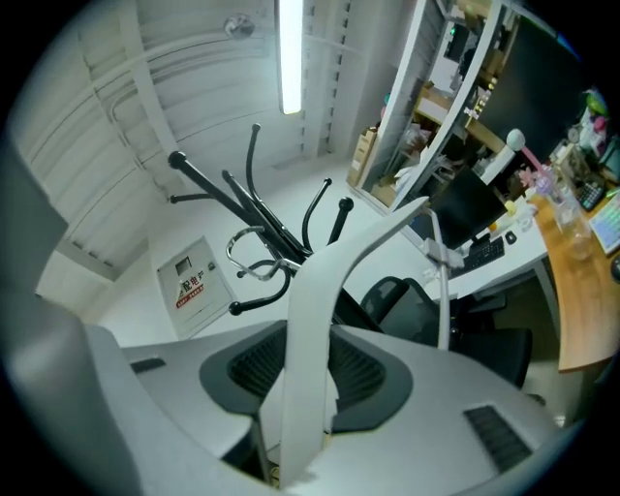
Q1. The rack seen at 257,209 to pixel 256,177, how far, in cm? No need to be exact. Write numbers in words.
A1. one hundred sixty-eight centimetres

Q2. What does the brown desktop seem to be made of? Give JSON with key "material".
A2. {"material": "wood"}

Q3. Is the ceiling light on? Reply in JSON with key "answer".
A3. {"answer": "yes"}

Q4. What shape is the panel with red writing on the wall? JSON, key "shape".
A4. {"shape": "rectangular"}

